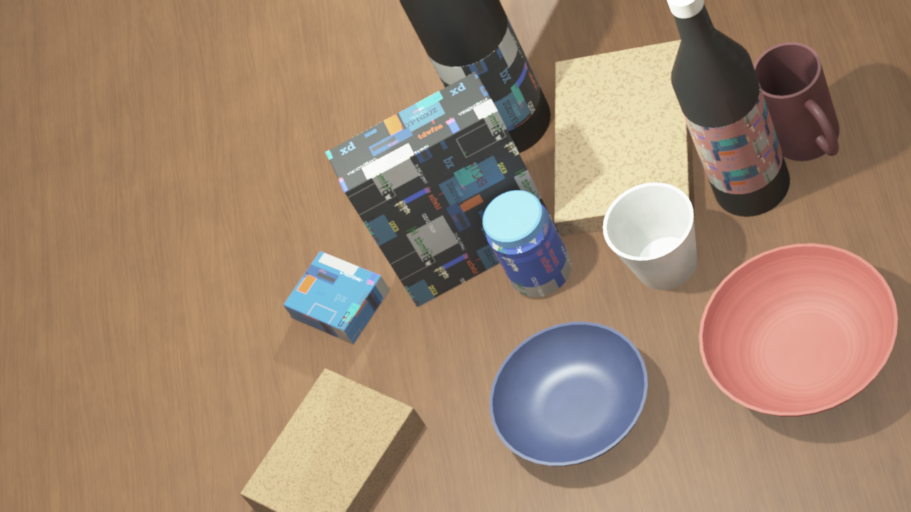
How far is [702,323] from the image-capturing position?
198.0 centimetres

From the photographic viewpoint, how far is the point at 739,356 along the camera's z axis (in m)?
1.99

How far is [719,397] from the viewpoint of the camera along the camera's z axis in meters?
1.98

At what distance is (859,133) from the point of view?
2.10 meters

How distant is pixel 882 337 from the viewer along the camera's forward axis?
193.9cm

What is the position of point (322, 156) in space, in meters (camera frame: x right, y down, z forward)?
(-0.143, -0.107, 2.298)

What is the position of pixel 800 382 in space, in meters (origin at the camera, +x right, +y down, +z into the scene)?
(0.317, 0.116, 1.961)

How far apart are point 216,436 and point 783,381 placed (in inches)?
22.63

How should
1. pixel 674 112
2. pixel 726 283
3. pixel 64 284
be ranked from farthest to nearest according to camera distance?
pixel 64 284
pixel 674 112
pixel 726 283

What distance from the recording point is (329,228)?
7.354 feet

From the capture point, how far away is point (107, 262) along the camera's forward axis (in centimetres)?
231.4

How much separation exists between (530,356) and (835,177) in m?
0.34

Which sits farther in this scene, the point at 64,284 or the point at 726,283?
the point at 64,284

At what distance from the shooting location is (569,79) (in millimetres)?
2213

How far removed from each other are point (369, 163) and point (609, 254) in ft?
0.90

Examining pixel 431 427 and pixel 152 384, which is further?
pixel 152 384

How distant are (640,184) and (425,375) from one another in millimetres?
284
